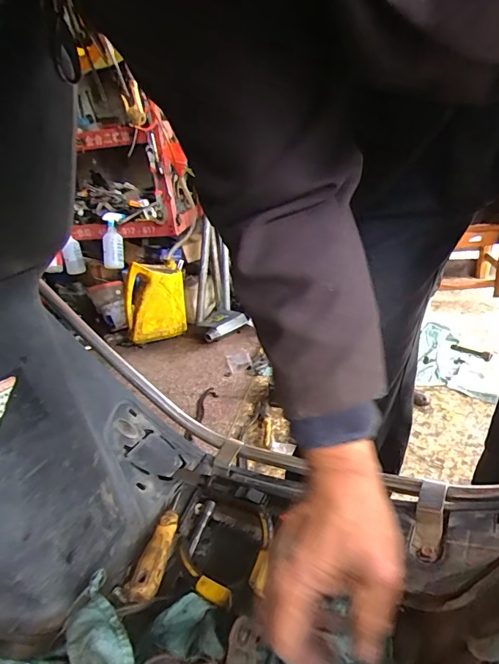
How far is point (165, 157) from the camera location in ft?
5.362

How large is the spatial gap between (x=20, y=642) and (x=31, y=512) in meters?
0.110

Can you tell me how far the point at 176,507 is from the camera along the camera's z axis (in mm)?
479

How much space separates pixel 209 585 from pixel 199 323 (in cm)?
143.2

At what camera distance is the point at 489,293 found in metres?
1.767

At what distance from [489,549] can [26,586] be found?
0.407m

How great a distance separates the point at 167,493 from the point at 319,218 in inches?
14.76

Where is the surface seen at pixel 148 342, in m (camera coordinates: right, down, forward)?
(-0.407, 0.045, 1.681)

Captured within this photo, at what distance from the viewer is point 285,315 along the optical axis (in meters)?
0.288

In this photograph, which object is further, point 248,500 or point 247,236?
point 248,500

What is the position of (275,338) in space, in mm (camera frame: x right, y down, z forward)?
(19, 5, 297)

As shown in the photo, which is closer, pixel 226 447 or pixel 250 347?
pixel 226 447

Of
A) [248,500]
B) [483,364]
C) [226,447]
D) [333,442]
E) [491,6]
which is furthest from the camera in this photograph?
[483,364]

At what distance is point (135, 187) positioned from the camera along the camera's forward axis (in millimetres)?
2126

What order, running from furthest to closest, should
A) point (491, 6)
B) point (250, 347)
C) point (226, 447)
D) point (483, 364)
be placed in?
point (250, 347) > point (483, 364) > point (226, 447) > point (491, 6)

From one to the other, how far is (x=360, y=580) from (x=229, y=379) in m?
1.134

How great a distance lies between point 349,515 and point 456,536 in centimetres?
19.4

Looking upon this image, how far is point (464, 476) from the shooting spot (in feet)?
2.846

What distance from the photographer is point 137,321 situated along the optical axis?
1.642m

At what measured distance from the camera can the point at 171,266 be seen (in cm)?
167.4

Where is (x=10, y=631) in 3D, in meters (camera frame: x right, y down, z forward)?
(-0.208, 0.261, 0.360)

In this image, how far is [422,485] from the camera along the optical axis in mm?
422

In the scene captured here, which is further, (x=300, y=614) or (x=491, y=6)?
(x=300, y=614)
